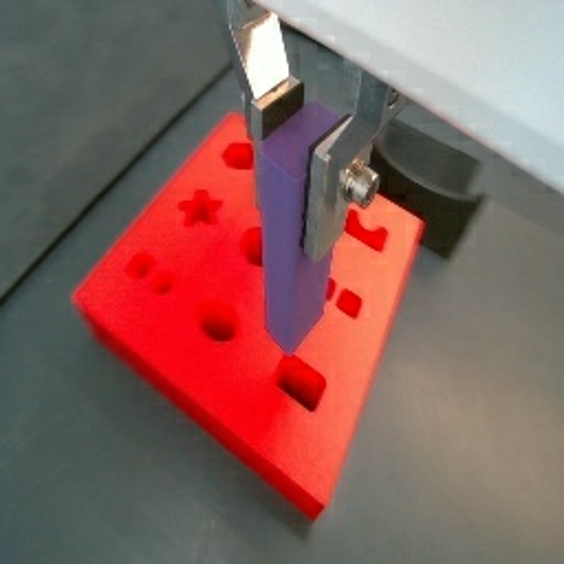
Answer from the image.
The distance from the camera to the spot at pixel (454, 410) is 30.9 cm.
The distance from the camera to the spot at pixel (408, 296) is 36.1 cm.
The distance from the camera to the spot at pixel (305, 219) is 12.9 cm.
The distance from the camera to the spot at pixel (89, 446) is 27.4 cm.
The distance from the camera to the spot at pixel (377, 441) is 29.2 cm.
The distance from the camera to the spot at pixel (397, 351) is 33.1 cm.
